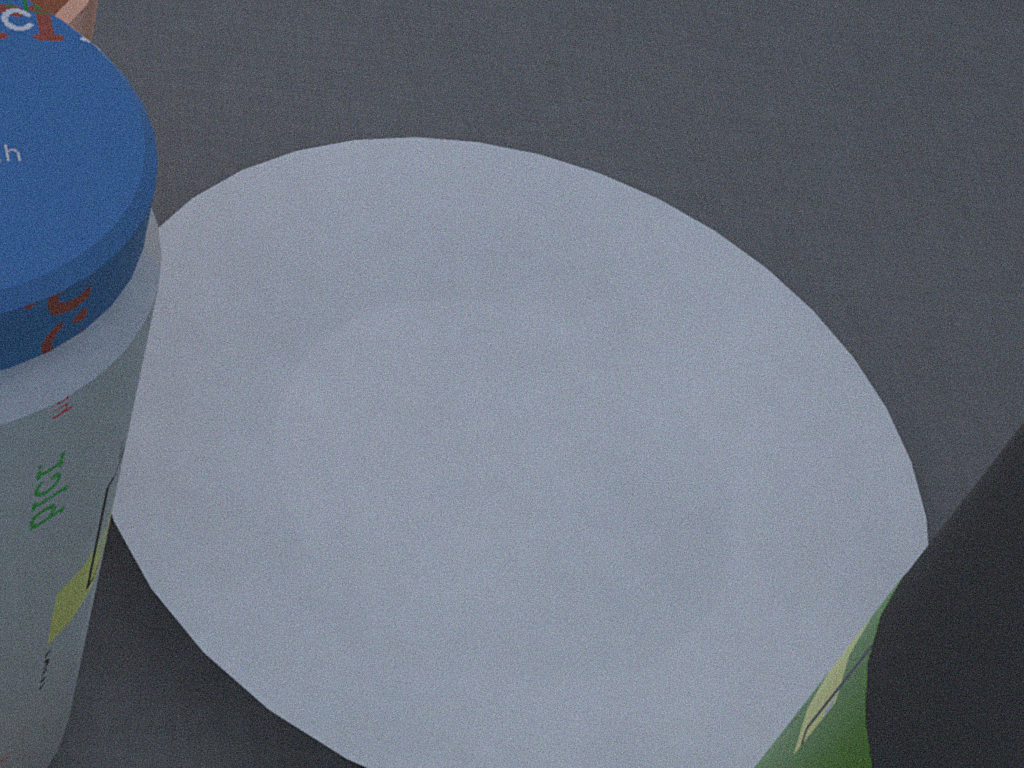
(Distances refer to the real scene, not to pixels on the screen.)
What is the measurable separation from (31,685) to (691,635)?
160 millimetres

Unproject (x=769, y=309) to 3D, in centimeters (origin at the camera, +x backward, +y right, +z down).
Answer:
(-45.3, 6.8, -2.0)

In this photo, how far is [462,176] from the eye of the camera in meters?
0.453

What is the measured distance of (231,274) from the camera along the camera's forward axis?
0.409 metres

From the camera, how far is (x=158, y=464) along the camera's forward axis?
1.193ft

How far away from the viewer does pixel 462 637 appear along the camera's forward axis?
372mm

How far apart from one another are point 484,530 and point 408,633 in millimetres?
36

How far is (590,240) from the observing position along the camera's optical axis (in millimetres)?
457

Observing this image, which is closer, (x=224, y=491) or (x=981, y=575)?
(x=981, y=575)

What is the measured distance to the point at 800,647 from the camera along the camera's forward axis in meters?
0.386

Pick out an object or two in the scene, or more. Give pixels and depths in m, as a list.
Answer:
- plate (503,464): 0.408 m

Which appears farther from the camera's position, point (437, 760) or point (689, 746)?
point (689, 746)

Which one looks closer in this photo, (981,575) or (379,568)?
(981,575)

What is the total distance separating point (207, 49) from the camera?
485 mm

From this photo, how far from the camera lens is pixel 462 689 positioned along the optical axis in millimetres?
358

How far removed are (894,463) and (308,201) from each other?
0.522 feet

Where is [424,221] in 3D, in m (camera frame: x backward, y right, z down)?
(-0.445, -0.023, -0.042)

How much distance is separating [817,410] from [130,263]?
24.2 cm
